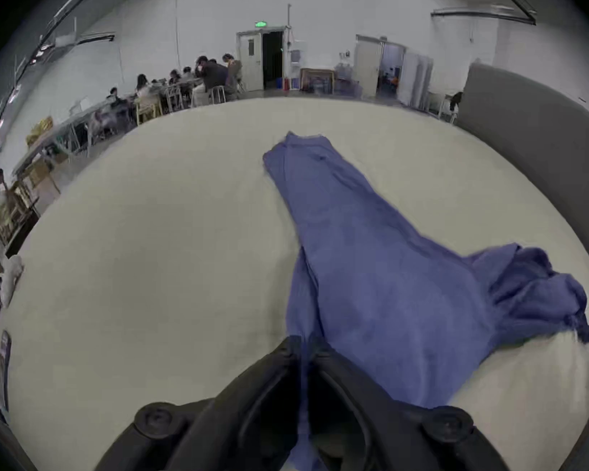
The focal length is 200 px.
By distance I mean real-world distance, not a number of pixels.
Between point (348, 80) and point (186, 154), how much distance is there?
6.364 meters

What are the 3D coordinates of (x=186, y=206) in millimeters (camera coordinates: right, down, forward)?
(-146, -41, 252)

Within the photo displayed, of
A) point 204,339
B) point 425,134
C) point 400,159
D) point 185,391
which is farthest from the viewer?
point 425,134

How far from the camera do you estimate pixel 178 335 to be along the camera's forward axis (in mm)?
137

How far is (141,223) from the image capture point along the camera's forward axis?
232mm

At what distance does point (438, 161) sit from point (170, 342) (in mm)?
598

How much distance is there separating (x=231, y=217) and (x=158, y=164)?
0.942ft

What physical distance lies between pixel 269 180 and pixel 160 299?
211 mm

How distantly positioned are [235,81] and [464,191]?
219.32 inches

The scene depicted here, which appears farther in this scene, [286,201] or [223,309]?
[286,201]

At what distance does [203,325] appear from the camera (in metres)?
0.145

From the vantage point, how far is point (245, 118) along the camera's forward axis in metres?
0.584

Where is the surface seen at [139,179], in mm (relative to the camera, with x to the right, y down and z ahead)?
(-309, -116, 325)

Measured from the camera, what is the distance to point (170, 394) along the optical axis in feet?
0.334

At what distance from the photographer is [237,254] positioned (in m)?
0.195

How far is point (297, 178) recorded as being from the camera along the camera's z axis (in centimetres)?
29.6

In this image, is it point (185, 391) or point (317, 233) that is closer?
point (185, 391)

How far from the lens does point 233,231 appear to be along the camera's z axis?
217mm

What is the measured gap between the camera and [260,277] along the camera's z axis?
0.584 ft

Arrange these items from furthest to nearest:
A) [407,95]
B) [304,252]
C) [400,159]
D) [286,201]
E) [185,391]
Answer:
1. [407,95]
2. [400,159]
3. [286,201]
4. [304,252]
5. [185,391]

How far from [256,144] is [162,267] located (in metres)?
0.311

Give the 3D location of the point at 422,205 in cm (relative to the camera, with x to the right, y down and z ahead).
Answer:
(18.6, -4.7, 25.9)

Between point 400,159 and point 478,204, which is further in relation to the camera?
point 400,159
